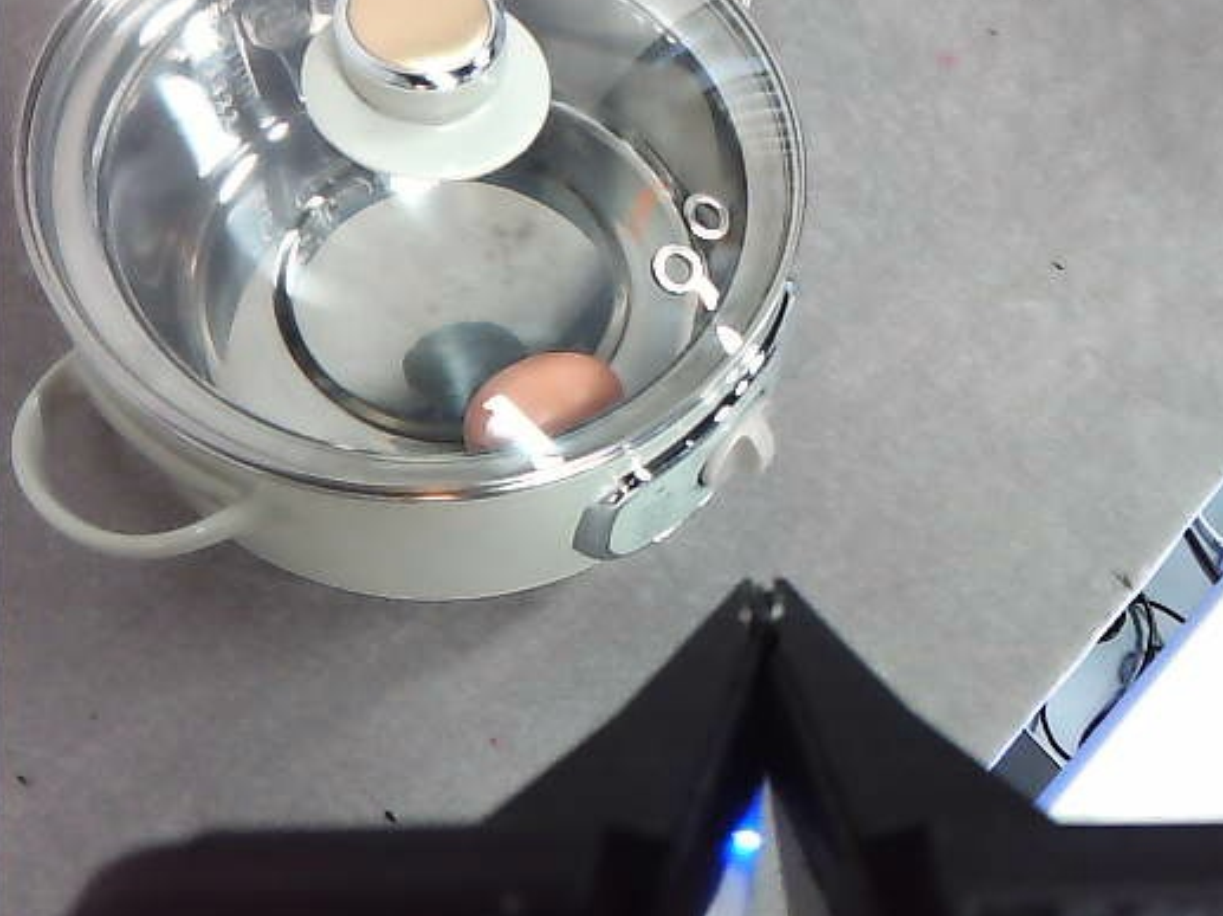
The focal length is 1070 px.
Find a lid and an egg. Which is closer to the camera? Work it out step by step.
Lid: at (322, 254), depth ≈ 44.3 cm
Egg: at (552, 391), depth ≈ 38.9 cm
Comparison: 38.9 < 44.3
Closer: egg
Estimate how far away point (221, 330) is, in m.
0.393
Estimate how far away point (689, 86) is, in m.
0.407
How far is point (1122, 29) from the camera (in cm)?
62.2
